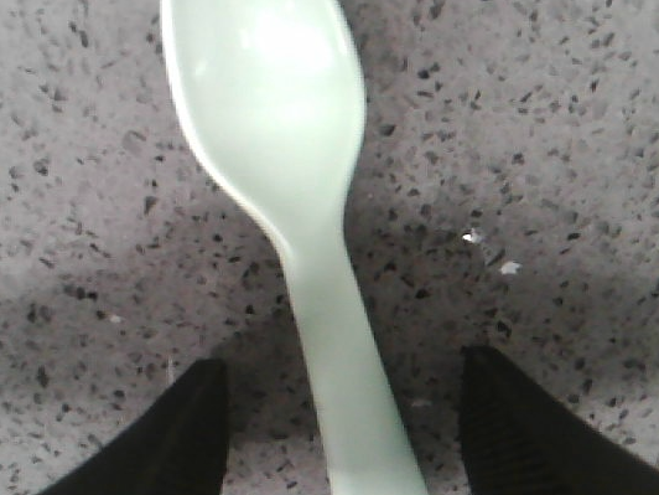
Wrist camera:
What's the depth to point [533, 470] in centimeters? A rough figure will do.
8

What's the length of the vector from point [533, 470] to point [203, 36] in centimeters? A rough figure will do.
8

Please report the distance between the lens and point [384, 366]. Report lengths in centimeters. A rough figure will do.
12

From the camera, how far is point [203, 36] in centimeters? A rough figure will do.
10

